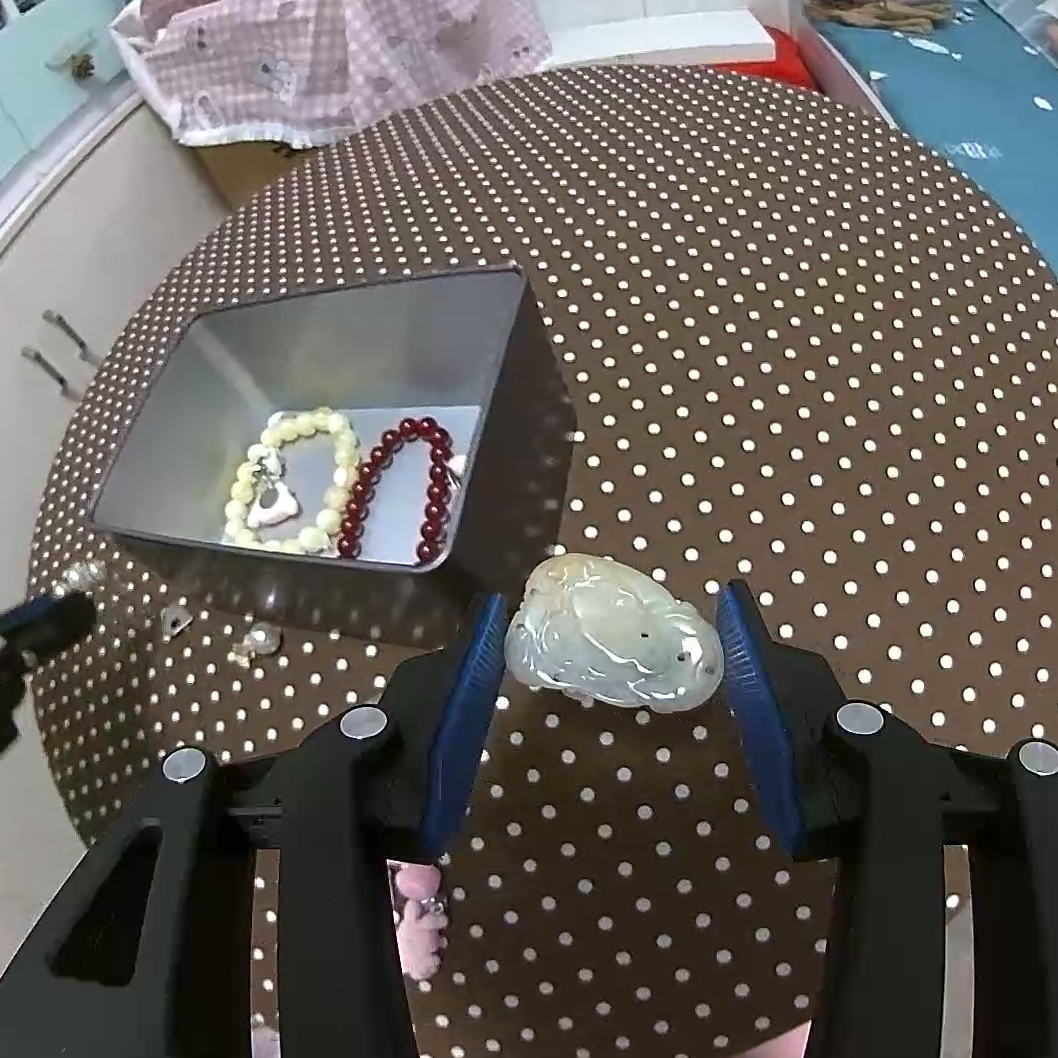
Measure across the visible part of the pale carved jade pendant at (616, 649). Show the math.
Actual size ≈ 2.7 cm
Edge pixels: (601, 702), (639, 573)
Size in the image = √((639 - 601)² + (702 - 573)²) = 134 px
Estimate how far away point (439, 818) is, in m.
0.07
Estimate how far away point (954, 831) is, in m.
0.06
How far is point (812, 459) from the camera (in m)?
0.20
